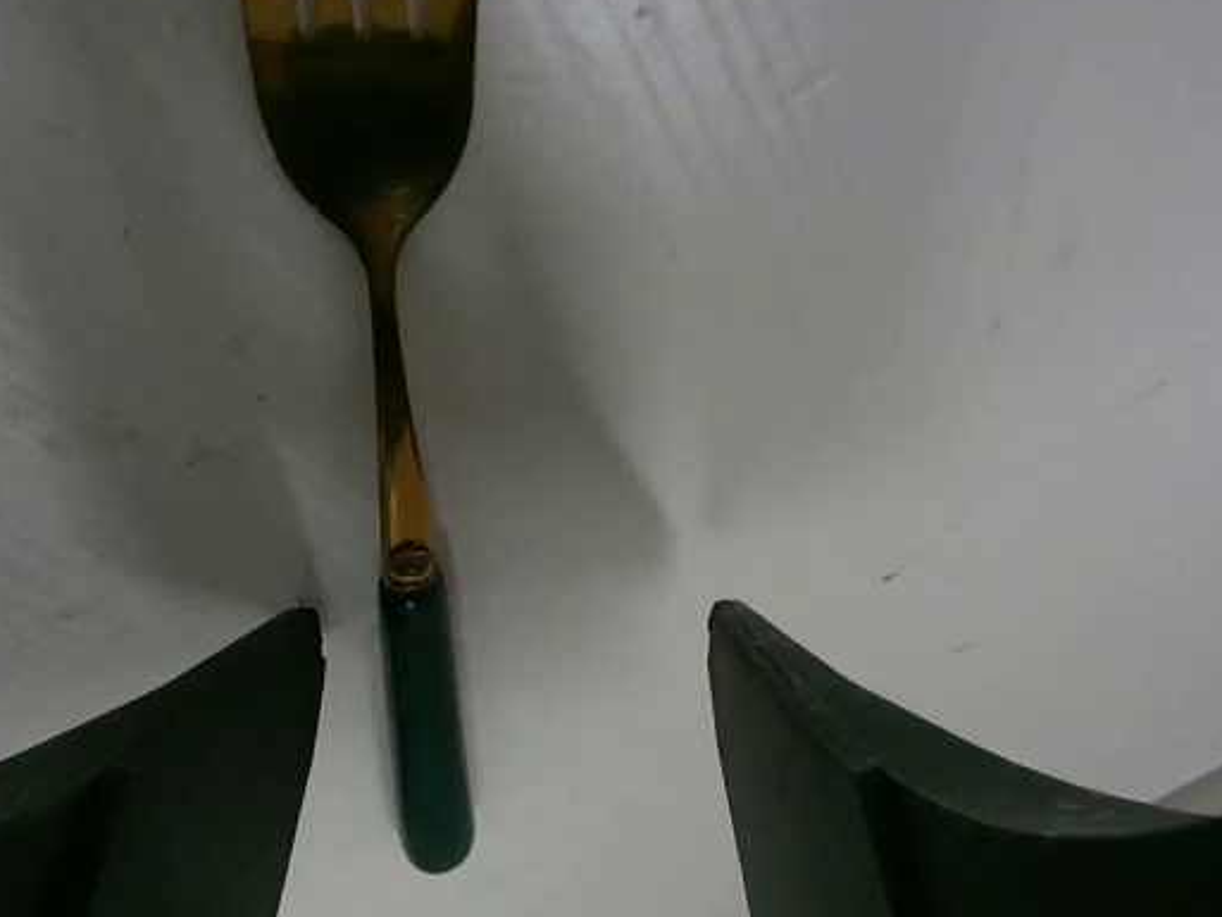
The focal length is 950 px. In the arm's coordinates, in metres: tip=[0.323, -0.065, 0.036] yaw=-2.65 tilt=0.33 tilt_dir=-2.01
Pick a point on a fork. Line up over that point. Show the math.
Fork: at (360, 17)
Where the gripper would land: (497, 578)
Error right in the image ≈ -0.011 m
Error up in the image ≈ 0.088 m
Image right, in the arm's axes = (cos(yaw), sin(yaw)) = (cos(-2.65), sin(-2.65)) = (-0.882, -0.472)
Image up, in the arm's axes = (-sin(yaw), cos(yaw)) = (0.472, -0.882)
Move = error right × image right + error up × image up = -0.011 × (-0.882, -0.472) + 0.088 × (0.472, -0.882) = (0.051, -0.072) m
Goal = tip + move = (0.323, -0.065) + (0.051, -0.072) = (0.374, -0.137) m
Distance to move = √(0.051² + (-0.072)²) = 0.088 m
Lined up to begin with (within 0.02 m)? 0.088 ≥ 0.02, so no
